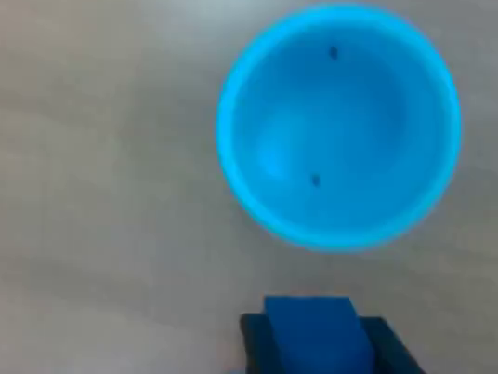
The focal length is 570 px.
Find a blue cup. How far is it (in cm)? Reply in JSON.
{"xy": [337, 132], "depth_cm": 30.5}
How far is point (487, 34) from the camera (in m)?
0.29
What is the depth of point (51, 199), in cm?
34.3
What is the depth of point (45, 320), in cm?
35.6
